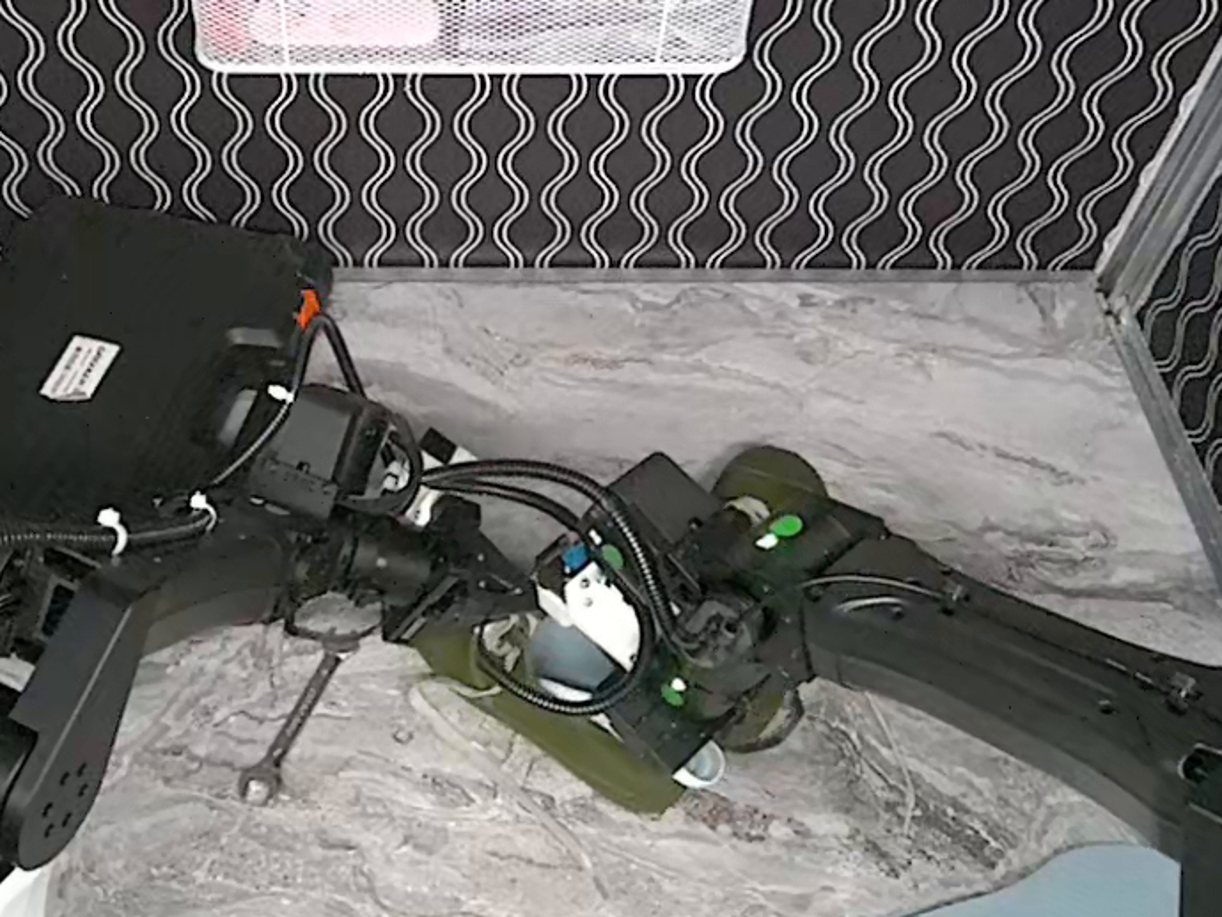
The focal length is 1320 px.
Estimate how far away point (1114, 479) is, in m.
1.091
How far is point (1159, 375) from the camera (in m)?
1.221
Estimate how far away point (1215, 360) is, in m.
1.146
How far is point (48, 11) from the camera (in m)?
1.070
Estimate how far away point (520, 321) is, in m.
1.207
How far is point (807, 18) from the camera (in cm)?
107.0
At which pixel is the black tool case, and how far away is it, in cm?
(77, 394), 104.8 cm
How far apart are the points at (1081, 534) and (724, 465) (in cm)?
28.6
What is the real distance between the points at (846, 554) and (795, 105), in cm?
62.5
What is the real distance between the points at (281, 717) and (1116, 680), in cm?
58.9
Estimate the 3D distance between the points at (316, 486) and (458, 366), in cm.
38.4
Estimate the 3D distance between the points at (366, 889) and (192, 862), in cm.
11.9
